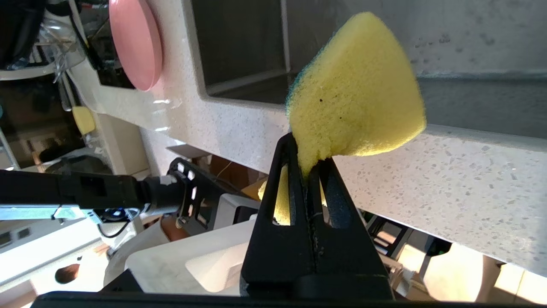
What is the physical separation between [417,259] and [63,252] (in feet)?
11.992

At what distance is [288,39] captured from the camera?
577 millimetres

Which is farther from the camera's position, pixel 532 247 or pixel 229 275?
pixel 229 275

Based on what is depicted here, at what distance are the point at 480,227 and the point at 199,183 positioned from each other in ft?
1.704

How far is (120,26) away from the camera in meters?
0.558

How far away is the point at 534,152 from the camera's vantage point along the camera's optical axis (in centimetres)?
18.5

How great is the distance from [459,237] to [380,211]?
0.237 ft

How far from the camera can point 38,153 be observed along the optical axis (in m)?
1.163

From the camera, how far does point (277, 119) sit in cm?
35.4

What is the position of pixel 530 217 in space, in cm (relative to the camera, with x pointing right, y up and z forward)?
(18.6, -4.5, 19.6)

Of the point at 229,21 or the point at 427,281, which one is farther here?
the point at 427,281

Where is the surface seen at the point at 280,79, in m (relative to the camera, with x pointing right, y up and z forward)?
(0.014, 0.150, 0.554)

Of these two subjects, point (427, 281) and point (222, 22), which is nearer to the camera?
point (222, 22)

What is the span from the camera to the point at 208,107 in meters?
0.468

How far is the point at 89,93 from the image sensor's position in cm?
103.4

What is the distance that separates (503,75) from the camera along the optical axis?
346mm

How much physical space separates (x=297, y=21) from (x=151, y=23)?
27.2cm
